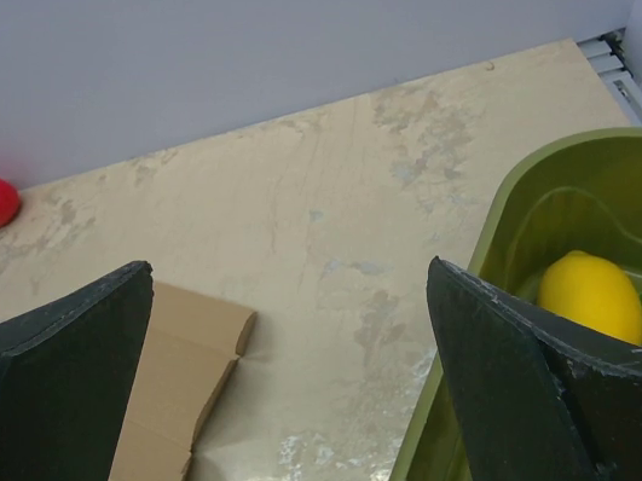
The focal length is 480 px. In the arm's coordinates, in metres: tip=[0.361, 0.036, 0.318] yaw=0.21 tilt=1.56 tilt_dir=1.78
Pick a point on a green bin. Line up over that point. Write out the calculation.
Green bin: at (584, 206)
Where the gripper would land: (417, 466)
Gap right in the image ≈ 0.155 m
Gap up in the image ≈ 0.133 m
Image right, in the arm's axes = (cos(yaw), sin(yaw)) = (cos(0.21), sin(0.21)) = (0.978, 0.208)
Image up, in the arm's axes = (-sin(yaw), cos(yaw)) = (-0.208, 0.978)
Move = gap right * image right + gap up * image up = 0.155 * (0.978, 0.208) + 0.133 * (-0.208, 0.978) = (0.124, 0.162) m
Target = tip + move = (0.361, 0.036) + (0.124, 0.162) = (0.485, 0.198) m
Distance to move = sqrt(0.124^2 + 0.162^2) = 0.204 m
Lined up to begin with (within 0.02 m)? 0.204 >= 0.02, so no
